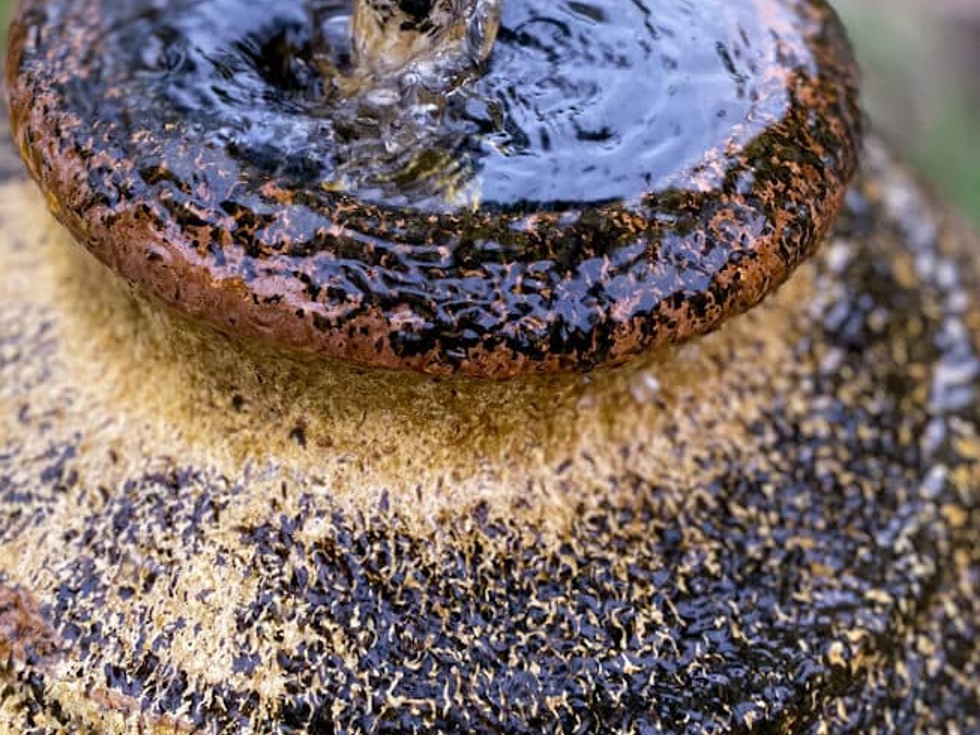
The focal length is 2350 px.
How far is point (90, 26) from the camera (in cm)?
51.6
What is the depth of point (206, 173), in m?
0.475
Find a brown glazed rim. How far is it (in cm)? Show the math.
Position in the image: (417, 254)
Edges: (24, 161), (817, 242)
Size in the image = √((817 - 24)² + (242 - 161)²) = 797 px
Actual size ≈ 15.9 cm
Depth = focal length · actual size / size in the image = 2350 · 15.9 / 797 = 46.9 cm
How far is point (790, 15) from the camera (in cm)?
52.4
